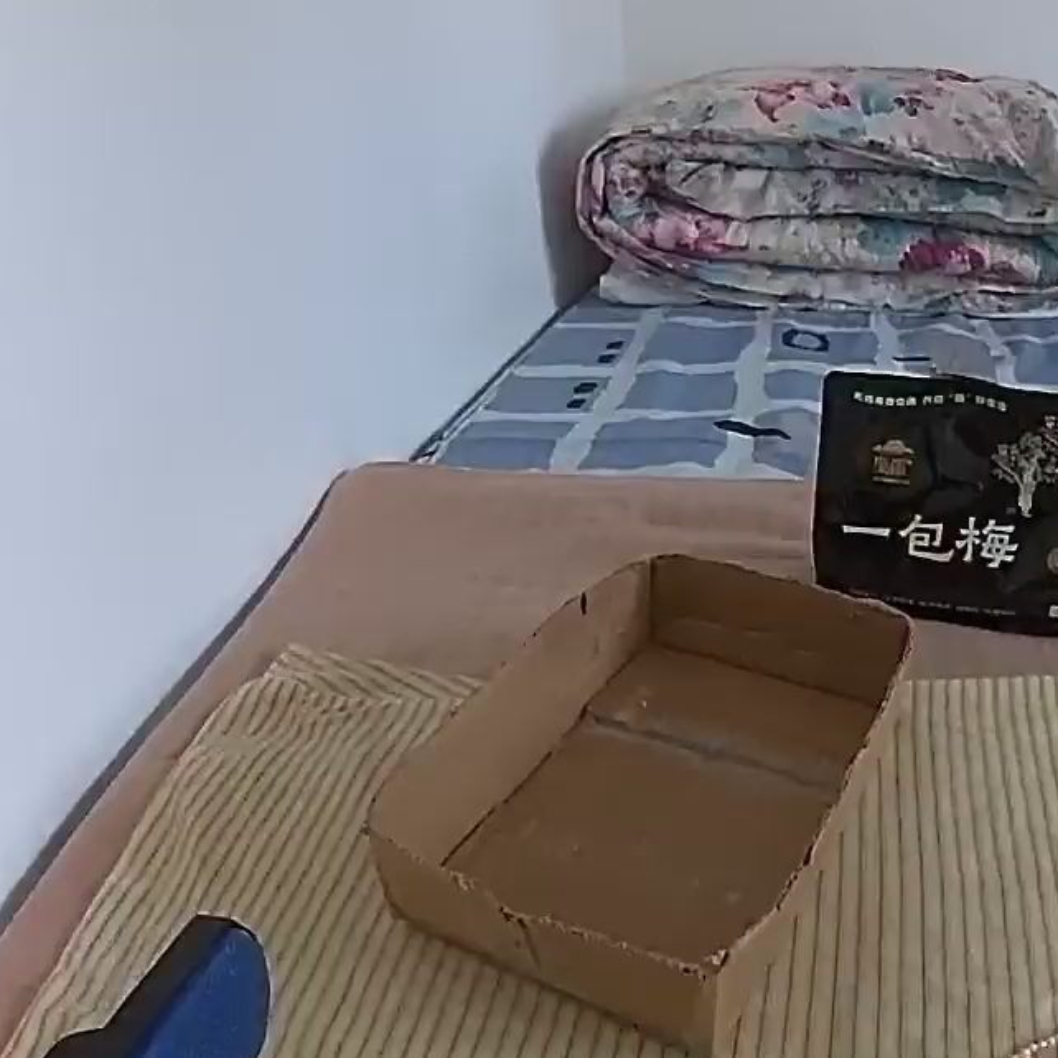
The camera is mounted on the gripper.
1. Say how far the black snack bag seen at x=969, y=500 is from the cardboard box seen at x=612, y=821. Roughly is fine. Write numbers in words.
thirty-one centimetres
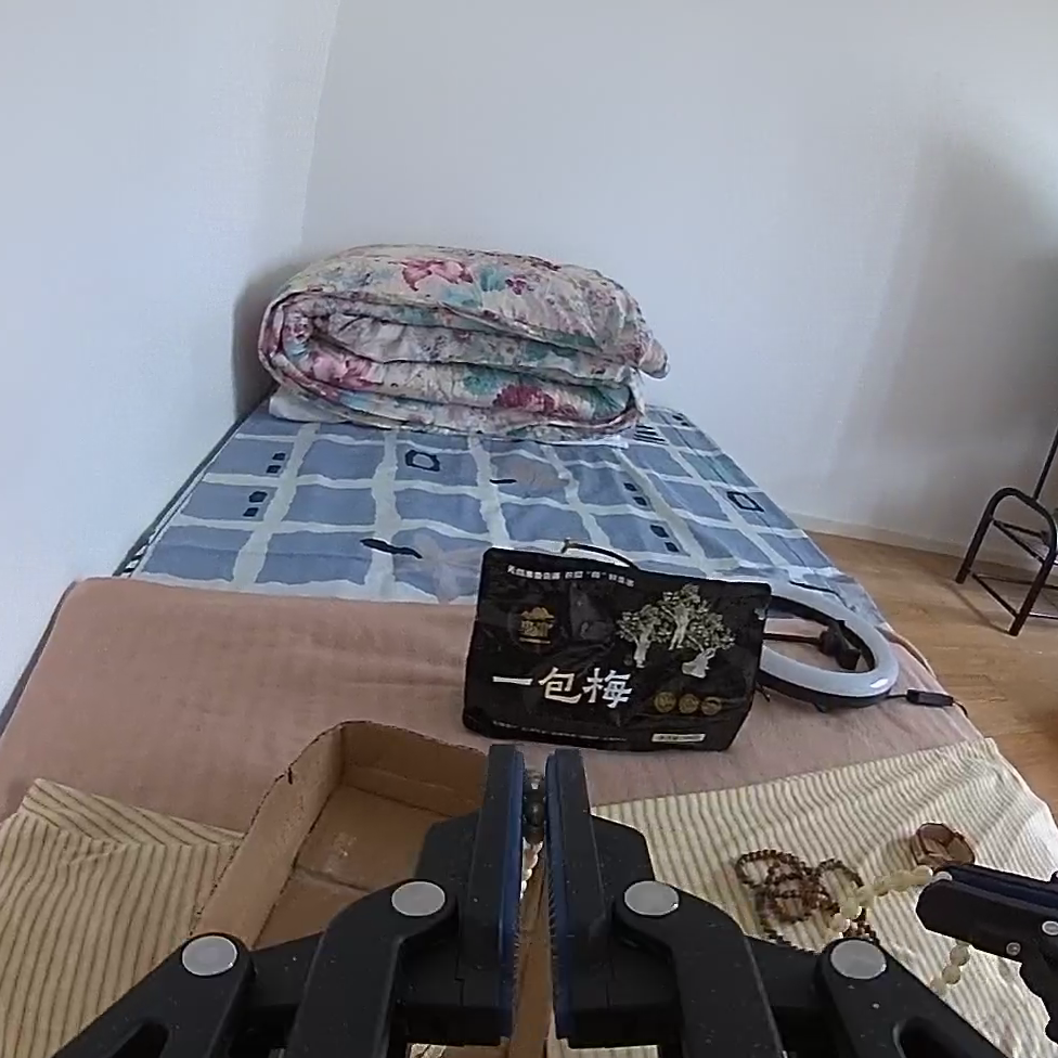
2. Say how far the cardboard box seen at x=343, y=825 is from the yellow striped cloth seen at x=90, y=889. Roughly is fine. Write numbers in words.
eighteen centimetres
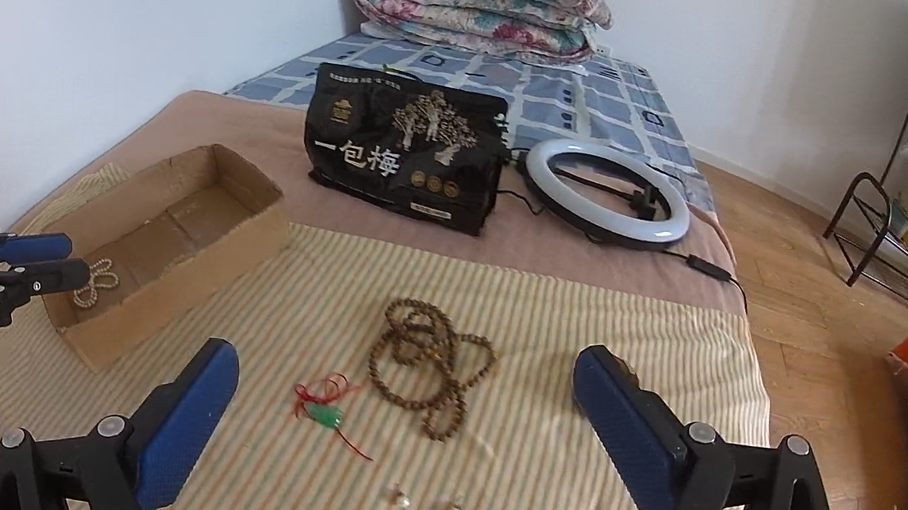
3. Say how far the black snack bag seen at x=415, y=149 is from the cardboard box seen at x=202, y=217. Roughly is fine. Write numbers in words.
twenty-six centimetres
